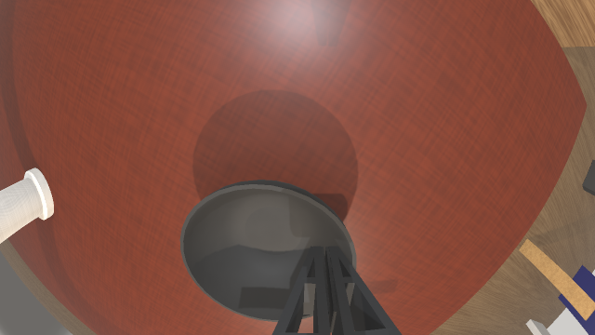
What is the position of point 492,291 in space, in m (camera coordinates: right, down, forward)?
(1.328, 0.846, 1.067)

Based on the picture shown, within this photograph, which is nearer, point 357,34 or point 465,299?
point 357,34

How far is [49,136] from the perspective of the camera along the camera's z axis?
0.205 metres

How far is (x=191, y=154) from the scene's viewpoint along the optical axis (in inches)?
8.02

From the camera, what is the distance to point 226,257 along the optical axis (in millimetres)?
214

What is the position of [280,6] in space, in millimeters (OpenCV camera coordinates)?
(-14, -132, 163)

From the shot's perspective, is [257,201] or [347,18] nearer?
[347,18]

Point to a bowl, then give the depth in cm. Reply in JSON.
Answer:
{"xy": [257, 244], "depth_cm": 22.4}

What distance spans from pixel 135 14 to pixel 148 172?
0.166 meters

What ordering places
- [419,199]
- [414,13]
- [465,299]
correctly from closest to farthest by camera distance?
[414,13] → [419,199] → [465,299]

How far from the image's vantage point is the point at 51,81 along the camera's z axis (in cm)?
18.1

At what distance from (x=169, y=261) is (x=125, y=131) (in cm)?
16.0

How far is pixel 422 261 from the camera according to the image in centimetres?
23.0

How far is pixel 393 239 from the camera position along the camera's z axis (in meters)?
0.221

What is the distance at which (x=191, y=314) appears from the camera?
0.276m

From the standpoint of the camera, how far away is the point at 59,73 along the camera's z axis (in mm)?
179

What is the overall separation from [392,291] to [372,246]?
0.083m

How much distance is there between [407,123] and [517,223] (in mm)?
230
